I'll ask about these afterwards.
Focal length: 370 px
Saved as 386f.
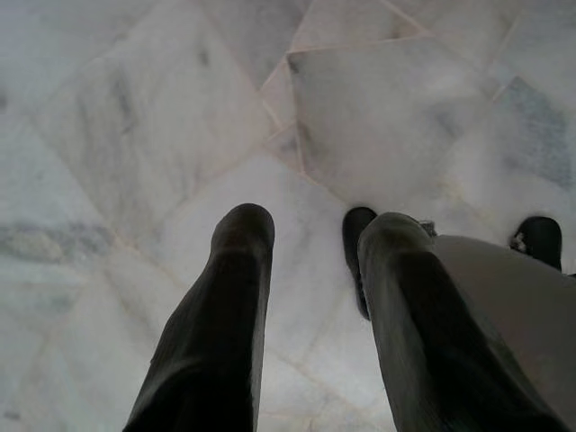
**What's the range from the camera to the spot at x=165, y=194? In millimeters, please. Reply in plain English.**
Somewhere near 670mm.

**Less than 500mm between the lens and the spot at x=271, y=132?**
No.

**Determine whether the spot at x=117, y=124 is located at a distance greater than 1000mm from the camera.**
No.

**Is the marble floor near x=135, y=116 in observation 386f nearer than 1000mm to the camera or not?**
Yes.

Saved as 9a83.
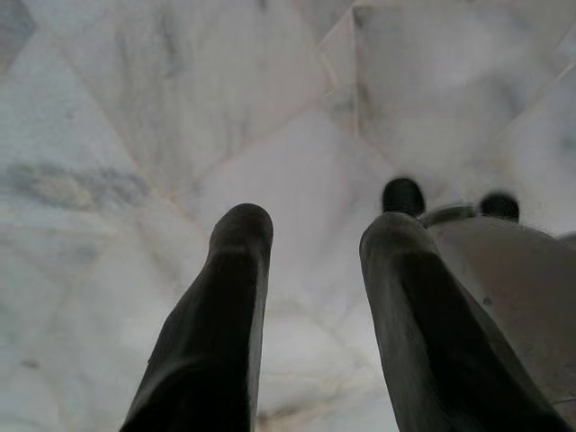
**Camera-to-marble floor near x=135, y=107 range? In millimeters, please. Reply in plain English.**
The camera is 634mm from the marble floor near x=135, y=107.

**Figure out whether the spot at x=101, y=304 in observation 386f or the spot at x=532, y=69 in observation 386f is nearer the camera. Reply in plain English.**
The closer one is the spot at x=532, y=69 in observation 386f.

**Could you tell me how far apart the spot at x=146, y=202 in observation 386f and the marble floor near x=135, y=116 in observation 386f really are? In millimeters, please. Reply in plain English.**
Close to 158mm.

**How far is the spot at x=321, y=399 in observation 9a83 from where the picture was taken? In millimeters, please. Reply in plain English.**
Around 679mm.

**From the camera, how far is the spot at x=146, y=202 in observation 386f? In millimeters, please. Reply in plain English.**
675mm.

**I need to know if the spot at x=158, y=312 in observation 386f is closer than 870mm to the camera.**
Yes.

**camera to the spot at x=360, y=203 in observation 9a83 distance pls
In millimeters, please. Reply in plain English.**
It's roughly 628mm from the lens.

